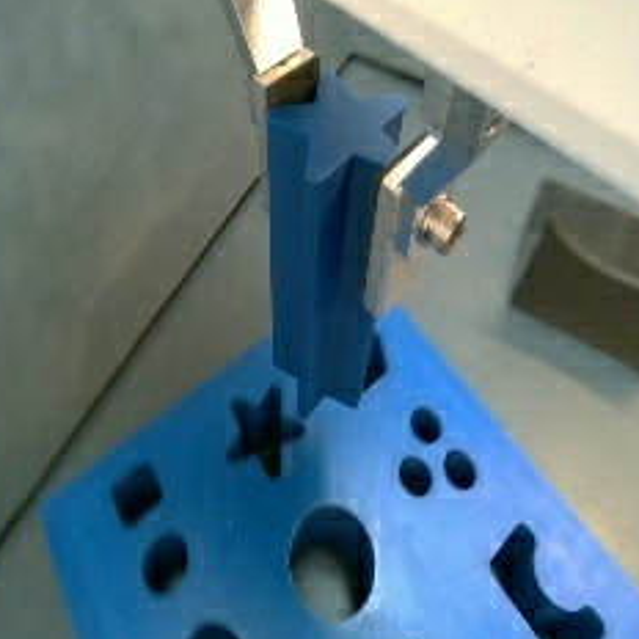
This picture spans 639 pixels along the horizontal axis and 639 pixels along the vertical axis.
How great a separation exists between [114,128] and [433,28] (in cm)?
30.9

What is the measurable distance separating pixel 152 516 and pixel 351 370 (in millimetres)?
125

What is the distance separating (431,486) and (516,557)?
0.06 m

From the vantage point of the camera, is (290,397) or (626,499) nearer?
(290,397)

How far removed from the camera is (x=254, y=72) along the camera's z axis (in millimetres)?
126

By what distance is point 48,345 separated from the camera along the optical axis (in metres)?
0.28

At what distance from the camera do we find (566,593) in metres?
0.22

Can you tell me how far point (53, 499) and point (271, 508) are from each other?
0.11 metres

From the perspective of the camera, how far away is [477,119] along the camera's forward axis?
92 mm

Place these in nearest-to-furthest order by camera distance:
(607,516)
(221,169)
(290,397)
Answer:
1. (290,397)
2. (607,516)
3. (221,169)

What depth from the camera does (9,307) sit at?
0.857 feet

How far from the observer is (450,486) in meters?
0.24

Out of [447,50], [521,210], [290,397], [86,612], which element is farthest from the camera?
[521,210]

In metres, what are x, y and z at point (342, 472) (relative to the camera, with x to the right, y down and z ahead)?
(0.013, 0.063, 0.238)

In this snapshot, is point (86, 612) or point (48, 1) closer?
point (86, 612)

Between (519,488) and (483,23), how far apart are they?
8.58 inches

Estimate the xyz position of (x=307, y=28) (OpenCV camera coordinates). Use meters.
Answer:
(-0.014, -0.245, 0.484)

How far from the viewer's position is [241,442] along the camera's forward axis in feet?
0.83

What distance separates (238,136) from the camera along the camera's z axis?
410 millimetres

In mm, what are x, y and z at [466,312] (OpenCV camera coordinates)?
(125, -4, 370)

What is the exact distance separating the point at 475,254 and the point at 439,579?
252 millimetres

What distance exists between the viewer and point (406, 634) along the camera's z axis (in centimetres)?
20.1
